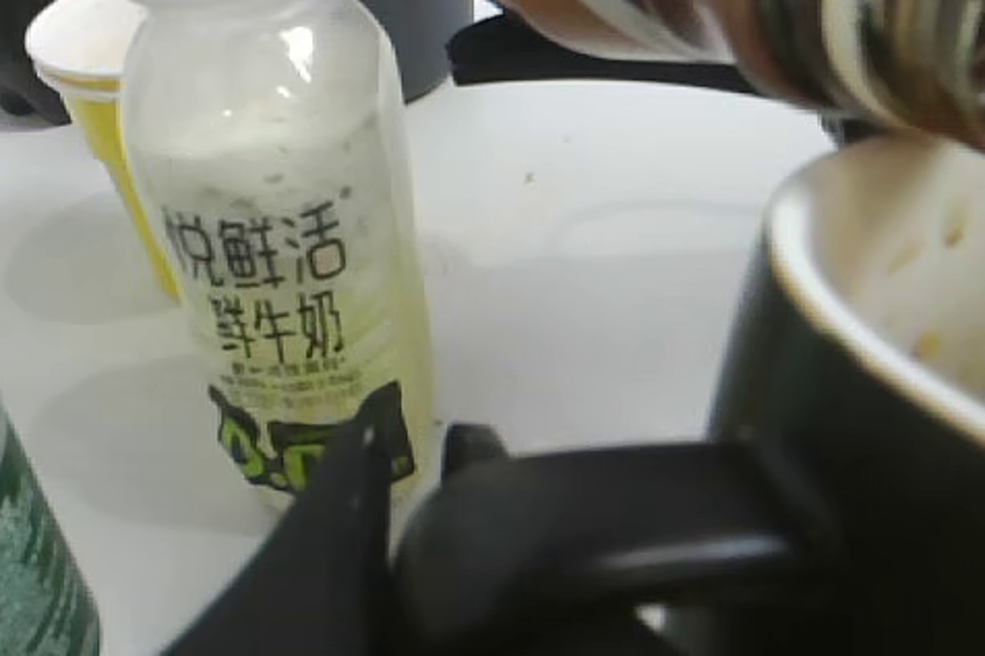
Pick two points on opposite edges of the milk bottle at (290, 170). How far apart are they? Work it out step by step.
Actual size ≈ 5.3 cm
Edges: (138, 188), (407, 157)
Size in pixels = √((407 - 138)² + (188 - 157)²) = 271 px
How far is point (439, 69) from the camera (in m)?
0.393
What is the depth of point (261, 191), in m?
0.180
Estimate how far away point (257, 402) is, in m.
0.210
